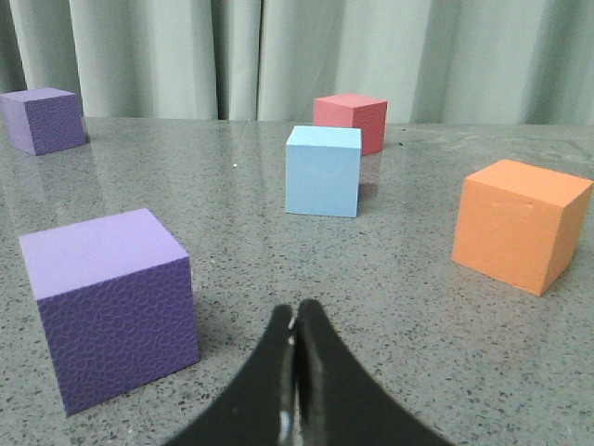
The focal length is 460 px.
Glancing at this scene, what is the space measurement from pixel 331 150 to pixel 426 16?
0.366 meters

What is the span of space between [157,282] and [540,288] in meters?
0.226

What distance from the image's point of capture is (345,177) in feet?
1.212

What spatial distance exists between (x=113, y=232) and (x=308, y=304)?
0.140 m

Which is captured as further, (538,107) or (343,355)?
(538,107)

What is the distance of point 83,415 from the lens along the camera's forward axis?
7.77 inches

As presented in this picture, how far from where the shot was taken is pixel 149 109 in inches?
27.59

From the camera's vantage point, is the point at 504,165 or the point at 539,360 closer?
the point at 539,360

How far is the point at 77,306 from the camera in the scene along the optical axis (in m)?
0.182

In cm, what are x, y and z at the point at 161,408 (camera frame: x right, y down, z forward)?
(-5.8, 8.6, 20.1)

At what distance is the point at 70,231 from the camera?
0.220 m

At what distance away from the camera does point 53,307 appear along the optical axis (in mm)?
176

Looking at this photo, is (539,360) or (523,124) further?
(523,124)

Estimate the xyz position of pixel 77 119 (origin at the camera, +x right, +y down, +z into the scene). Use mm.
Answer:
(-250, -107, 533)

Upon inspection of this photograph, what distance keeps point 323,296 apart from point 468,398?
98mm

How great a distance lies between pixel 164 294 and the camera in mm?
202

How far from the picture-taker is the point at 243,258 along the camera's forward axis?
318 mm

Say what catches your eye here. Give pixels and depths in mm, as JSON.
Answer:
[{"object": "orange cube", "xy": [522, 224], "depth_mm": 277}, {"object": "red cube", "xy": [350, 120], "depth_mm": 504}, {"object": "purple cube", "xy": [108, 303], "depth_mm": 188}]
